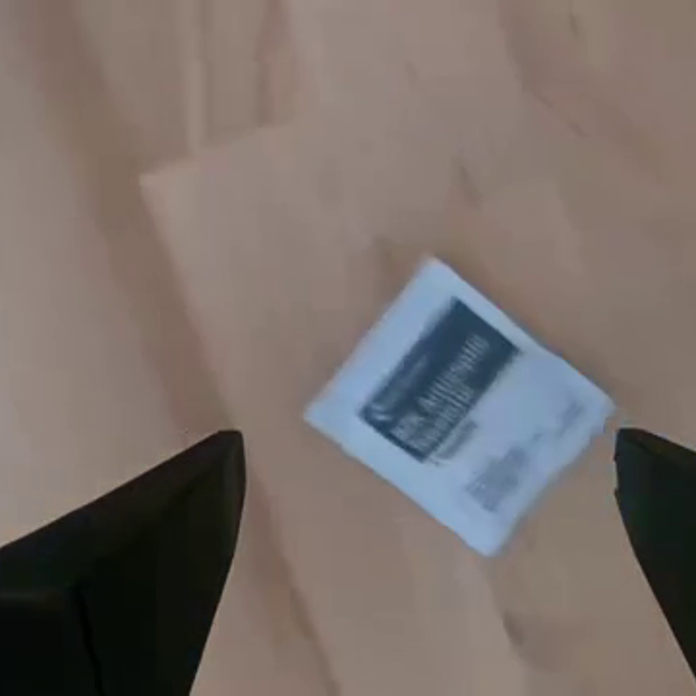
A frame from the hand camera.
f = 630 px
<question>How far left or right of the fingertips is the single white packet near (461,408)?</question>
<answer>10 millimeters right</answer>
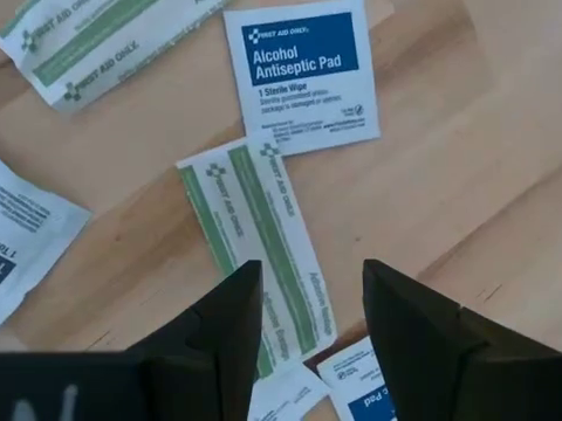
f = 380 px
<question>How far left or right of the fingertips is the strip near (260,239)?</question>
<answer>18 millimeters left</answer>
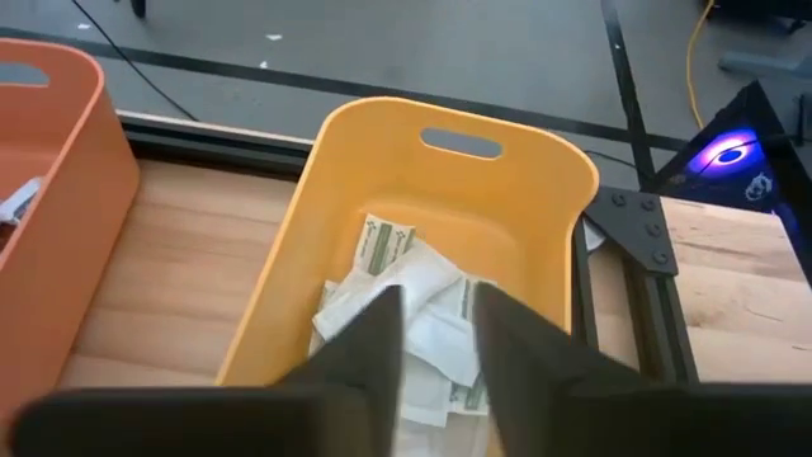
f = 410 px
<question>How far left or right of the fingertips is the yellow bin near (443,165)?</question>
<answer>14 millimeters right</answer>
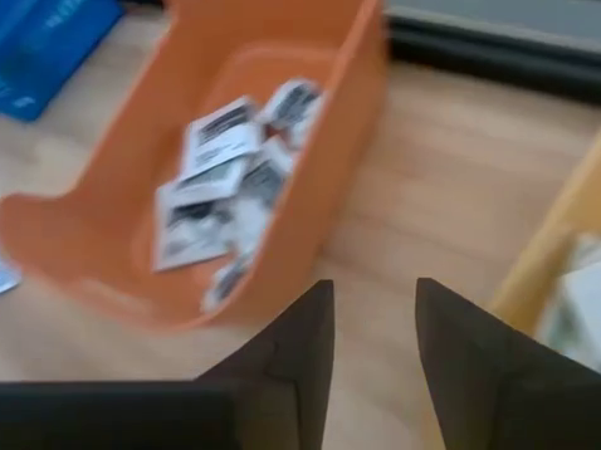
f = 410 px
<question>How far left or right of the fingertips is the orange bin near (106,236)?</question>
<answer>146 millimeters left</answer>
